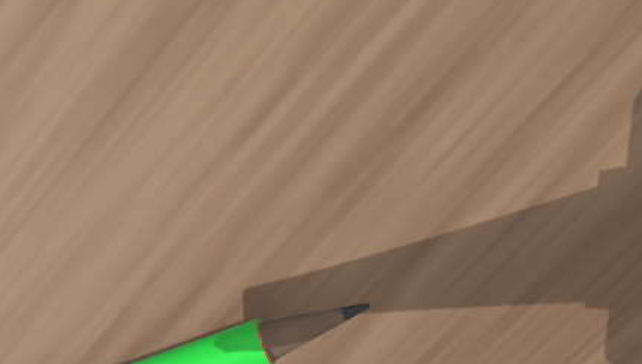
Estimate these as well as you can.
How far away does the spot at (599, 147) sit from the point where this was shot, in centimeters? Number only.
14.3
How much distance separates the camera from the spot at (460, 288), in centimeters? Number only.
15.1
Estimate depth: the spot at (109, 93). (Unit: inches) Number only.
5.2
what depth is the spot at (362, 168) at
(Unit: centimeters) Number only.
14.1
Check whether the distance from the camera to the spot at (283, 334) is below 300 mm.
yes
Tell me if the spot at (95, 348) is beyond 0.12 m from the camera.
yes
